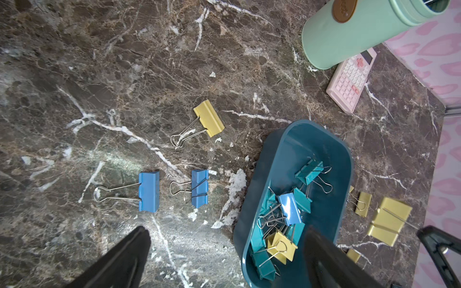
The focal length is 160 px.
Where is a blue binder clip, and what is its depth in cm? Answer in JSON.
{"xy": [149, 180], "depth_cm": 22.4}
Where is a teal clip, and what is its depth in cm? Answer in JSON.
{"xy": [311, 170], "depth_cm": 30.6}
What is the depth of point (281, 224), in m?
0.29
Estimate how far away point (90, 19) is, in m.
0.21
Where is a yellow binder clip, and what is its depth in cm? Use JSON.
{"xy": [205, 112], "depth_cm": 24.5}
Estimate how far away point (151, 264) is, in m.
0.24
